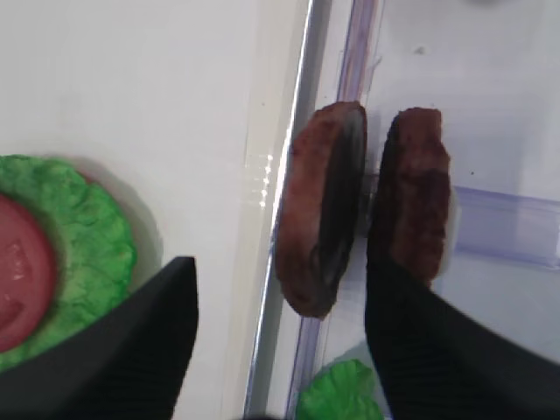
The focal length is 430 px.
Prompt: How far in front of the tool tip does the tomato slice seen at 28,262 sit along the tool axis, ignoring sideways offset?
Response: 8.5 centimeters

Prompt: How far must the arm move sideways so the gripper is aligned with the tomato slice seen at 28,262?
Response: left: 12.7 centimeters

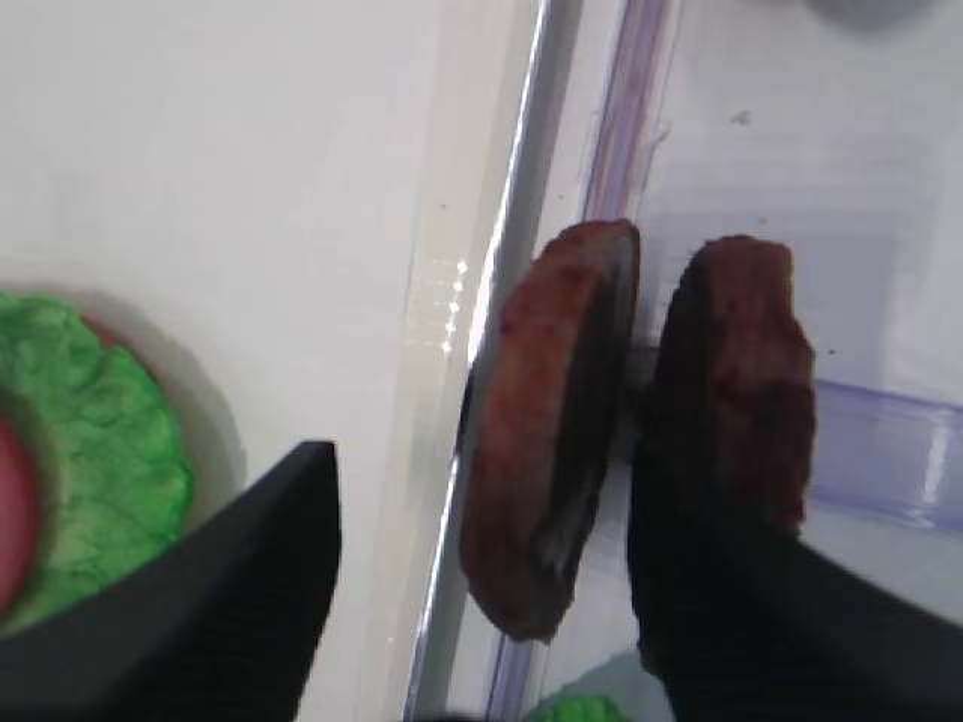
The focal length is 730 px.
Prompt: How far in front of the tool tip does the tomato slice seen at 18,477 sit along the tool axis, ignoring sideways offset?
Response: 6.4 centimeters

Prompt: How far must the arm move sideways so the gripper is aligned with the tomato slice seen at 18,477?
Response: left: 12.2 centimeters

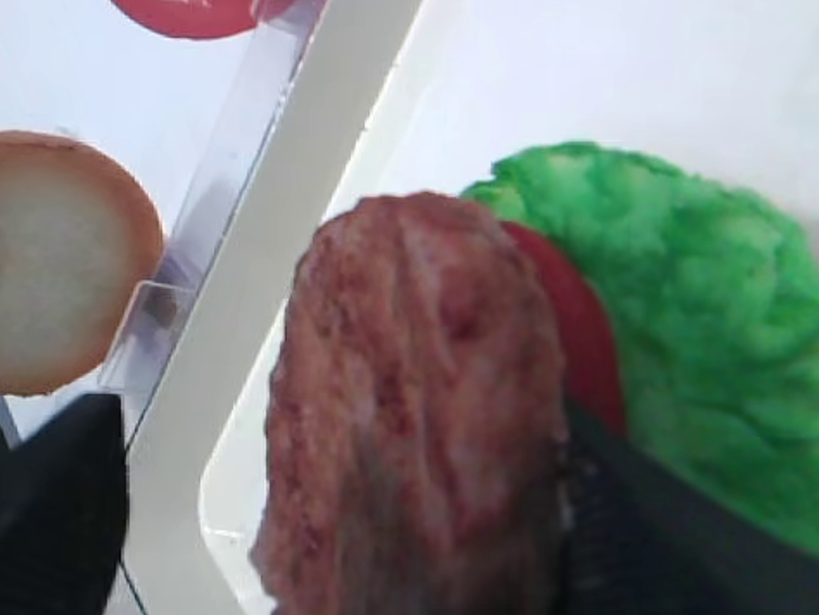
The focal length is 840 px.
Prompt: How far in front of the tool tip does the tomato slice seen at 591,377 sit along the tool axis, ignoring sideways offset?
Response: 1.7 centimeters

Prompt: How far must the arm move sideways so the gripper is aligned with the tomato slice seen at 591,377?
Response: right: 4.5 centimeters

